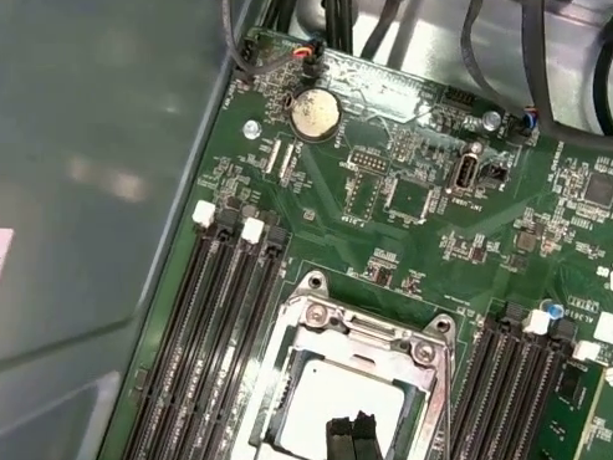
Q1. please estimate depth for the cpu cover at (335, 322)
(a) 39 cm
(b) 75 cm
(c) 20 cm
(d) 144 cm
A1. (c) 20 cm

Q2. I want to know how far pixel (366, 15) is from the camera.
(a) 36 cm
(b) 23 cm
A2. (b) 23 cm

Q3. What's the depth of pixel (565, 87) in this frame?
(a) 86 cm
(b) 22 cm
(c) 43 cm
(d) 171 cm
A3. (b) 22 cm

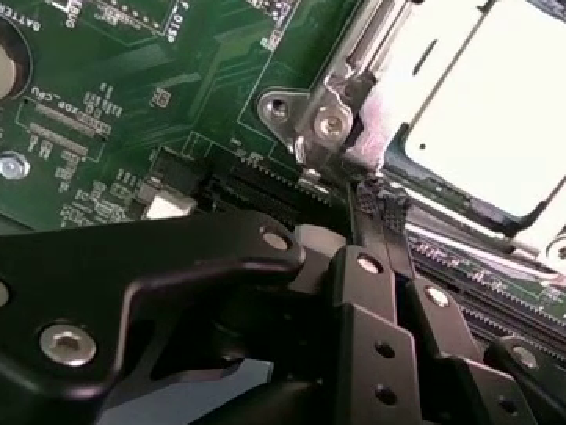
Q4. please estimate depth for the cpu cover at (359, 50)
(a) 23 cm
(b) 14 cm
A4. (b) 14 cm

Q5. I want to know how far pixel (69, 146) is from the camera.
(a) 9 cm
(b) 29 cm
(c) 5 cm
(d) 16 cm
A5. (d) 16 cm

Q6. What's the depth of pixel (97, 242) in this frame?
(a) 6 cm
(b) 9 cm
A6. (b) 9 cm

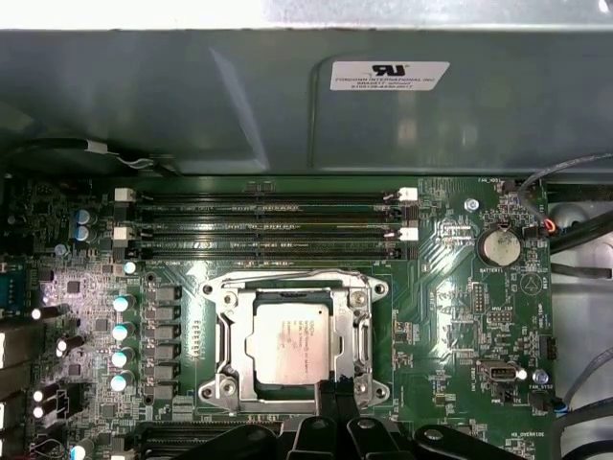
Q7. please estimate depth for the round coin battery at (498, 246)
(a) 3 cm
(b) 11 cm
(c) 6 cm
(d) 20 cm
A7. (d) 20 cm

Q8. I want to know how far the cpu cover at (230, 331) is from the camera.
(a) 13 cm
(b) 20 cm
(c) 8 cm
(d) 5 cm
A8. (b) 20 cm

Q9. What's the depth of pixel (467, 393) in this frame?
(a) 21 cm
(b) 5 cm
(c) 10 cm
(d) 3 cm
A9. (a) 21 cm

